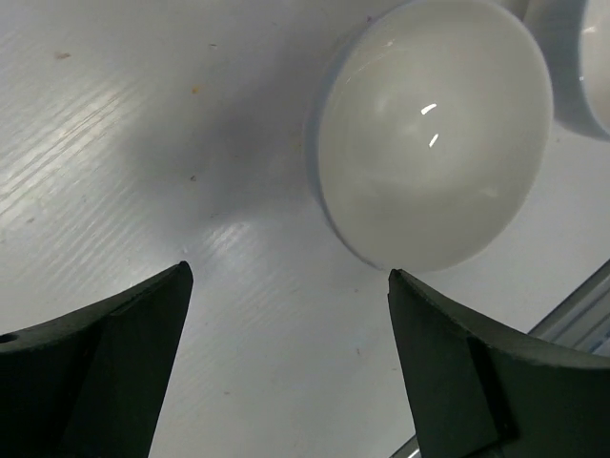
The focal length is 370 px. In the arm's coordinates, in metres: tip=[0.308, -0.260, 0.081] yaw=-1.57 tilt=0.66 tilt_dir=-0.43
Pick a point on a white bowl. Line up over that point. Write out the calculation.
White bowl: at (426, 131)
Going straight down, the gripper lands at: (256, 228)
Offset right in the image ≈ 0.105 m
Offset up in the image ≈ 0.054 m
Image right, in the arm's axes = (cos(yaw), sin(yaw)) = (cos(-1.57), sin(-1.57)) = (0.001, -1.000)
Image up, in the arm's axes = (-sin(yaw), cos(yaw)) = (1.000, 0.001)
Move = offset right · image right + offset up · image up = 0.105 · (0.001, -1.000) + 0.054 · (1.000, 0.001) = (0.054, -0.105) m
Goal = tip + move = (0.308, -0.260) + (0.054, -0.105) = (0.362, -0.365) m
Length of the move = √(0.054² + (-0.105)²) = 0.118 m
Lined up to begin with (within 0.02 m)? 0.118 ≥ 0.02, so no
